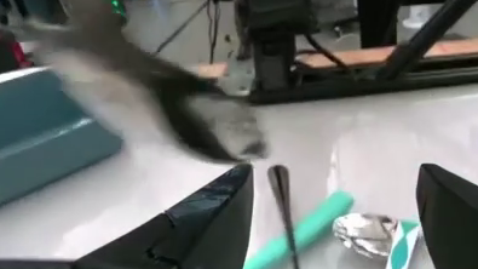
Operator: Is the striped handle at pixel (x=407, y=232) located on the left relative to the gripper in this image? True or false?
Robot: false
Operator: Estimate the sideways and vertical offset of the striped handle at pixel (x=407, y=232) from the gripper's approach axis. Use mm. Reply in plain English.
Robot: In the gripper's own frame, pointing the fingers straight at the striped handle at pixel (x=407, y=232) calls for a shift of 63 millimeters to the right and 108 millimeters down.
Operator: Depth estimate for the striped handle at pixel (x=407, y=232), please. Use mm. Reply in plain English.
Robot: The camera is separated from the striped handle at pixel (x=407, y=232) by 267 millimeters.
